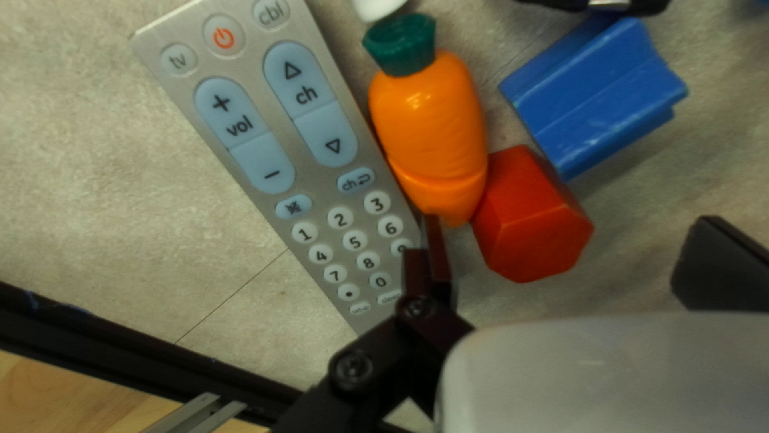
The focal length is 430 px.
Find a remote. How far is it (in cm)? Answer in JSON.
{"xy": [233, 53], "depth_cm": 11.8}
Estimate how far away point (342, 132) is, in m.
0.135
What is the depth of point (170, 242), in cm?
18.4
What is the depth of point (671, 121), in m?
0.173
